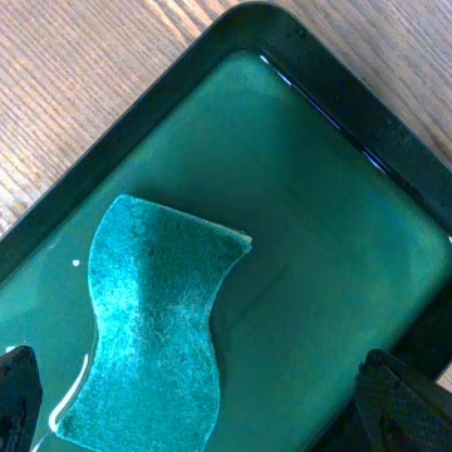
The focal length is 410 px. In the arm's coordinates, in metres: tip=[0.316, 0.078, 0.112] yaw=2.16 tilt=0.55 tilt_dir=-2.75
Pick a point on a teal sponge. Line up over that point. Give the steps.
Teal sponge: at (153, 313)
Spot straight below the gripper: (171, 313)
Gap right in the picture ≈ -0.008 m
Gap up in the picture ≈ 0.001 m
Picture right, in the arm's axes = (cos(yaw), sin(yaw)) = (cos(2.16), sin(2.16)) = (-0.556, 0.831)
Picture up, in the arm's axes = (-sin(yaw), cos(yaw)) = (-0.831, -0.556)
Move = gap right × picture right + gap up × picture up = -0.008 × (-0.556, 0.831) + 0.001 × (-0.831, -0.556) = (0.004, -0.007) m
Target = tip + move = (0.316, 0.078) + (0.004, -0.007) = (0.320, 0.071) m
Length of the move = √(0.004² + (-0.007)²) = 0.008 m
Lined up already (within 0.02 m)? 0.008 < 0.02, so yes
